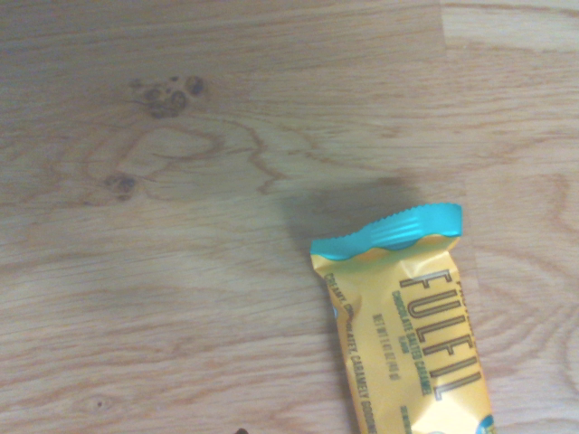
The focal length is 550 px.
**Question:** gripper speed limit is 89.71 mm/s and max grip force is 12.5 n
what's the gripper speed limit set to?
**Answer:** 89.71 mm/s

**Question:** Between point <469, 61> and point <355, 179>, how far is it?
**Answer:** 70 millimetres.

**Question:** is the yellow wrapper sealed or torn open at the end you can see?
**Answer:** sealed shut

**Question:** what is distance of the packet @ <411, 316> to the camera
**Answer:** 189 millimetres.

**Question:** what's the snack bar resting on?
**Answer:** the snack bar is lying on a wooden surface.

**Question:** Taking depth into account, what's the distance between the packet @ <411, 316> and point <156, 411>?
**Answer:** 98 millimetres.

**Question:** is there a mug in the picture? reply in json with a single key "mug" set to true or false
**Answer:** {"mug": false}

